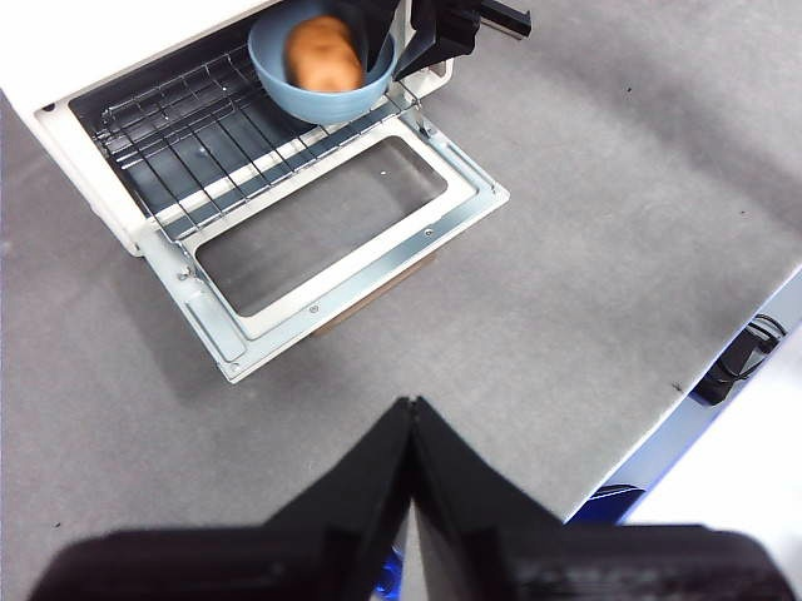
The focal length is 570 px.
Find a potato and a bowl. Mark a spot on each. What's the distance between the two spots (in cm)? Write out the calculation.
Potato: at (325, 54), depth: about 46.8 cm
Bowl: at (282, 82), depth: about 46.9 cm
Offset in the image plane: about 4.2 cm
Depth offset = 46.9 - 46.8 = 0.1 cm
Total distance = sqrt(offset in the image plane^2 + depth offset^2) = sqrt(4.2^2 + 0.1^2) = 4.2 cm
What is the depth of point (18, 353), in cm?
48.8
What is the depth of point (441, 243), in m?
0.490
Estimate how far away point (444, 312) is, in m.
0.513
